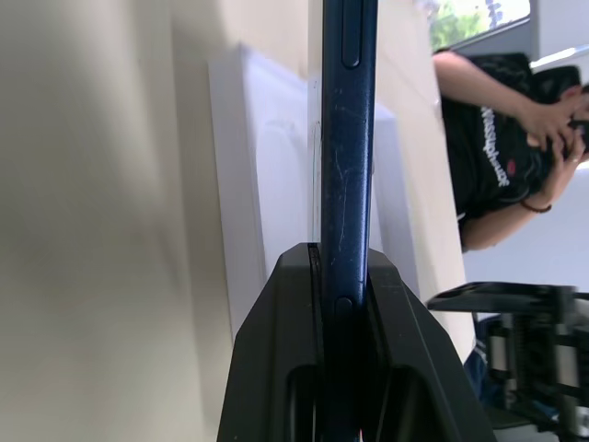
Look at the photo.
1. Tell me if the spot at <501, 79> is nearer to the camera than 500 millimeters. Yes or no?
no
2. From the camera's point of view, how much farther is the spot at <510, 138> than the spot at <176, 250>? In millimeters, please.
The gap is 731 millimeters.
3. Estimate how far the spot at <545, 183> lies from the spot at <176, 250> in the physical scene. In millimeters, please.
That's roughly 996 millimeters.
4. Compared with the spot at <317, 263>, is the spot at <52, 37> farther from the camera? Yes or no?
yes
